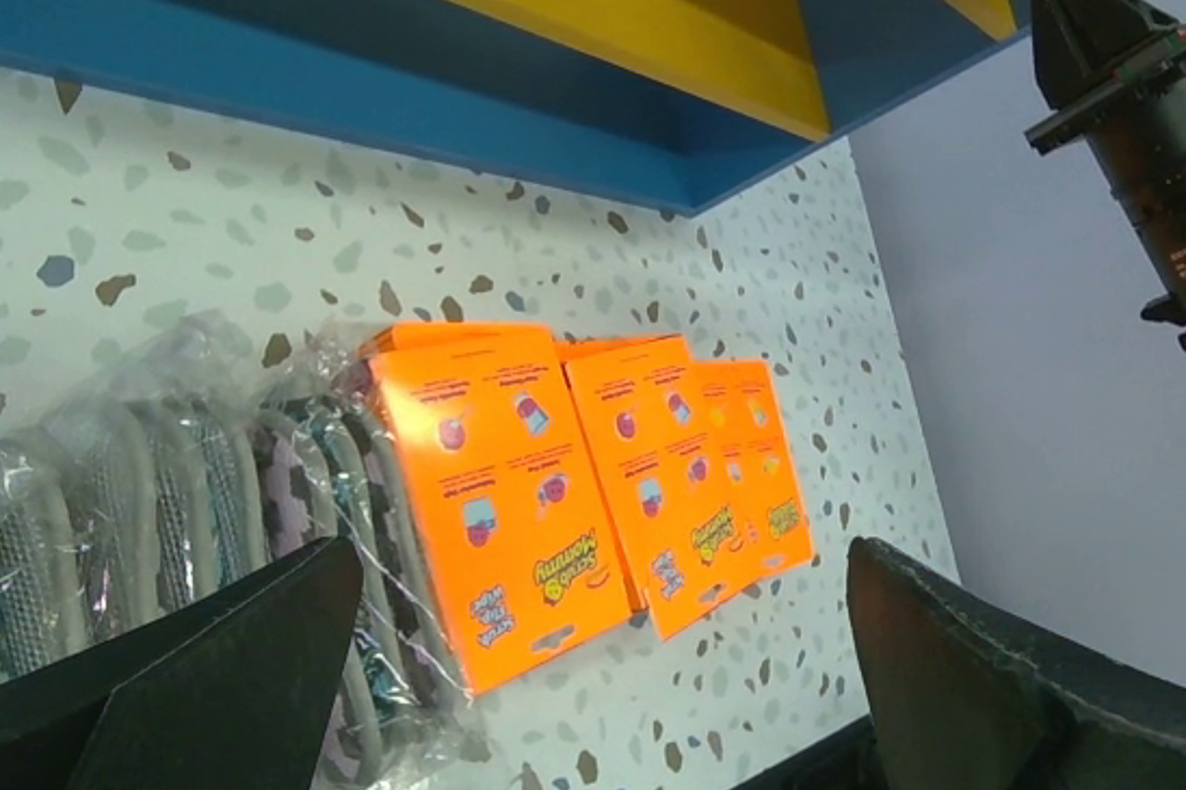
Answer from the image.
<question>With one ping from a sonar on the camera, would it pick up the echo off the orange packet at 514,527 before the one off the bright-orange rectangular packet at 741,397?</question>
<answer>yes</answer>
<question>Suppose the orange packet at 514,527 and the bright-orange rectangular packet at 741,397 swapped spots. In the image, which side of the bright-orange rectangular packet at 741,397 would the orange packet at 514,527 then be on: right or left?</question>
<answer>right</answer>
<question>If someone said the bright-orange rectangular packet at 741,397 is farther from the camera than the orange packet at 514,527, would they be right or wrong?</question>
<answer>right</answer>
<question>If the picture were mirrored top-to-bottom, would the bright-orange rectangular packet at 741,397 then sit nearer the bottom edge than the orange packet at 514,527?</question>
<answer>yes</answer>
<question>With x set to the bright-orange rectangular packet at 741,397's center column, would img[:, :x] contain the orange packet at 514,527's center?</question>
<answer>yes</answer>
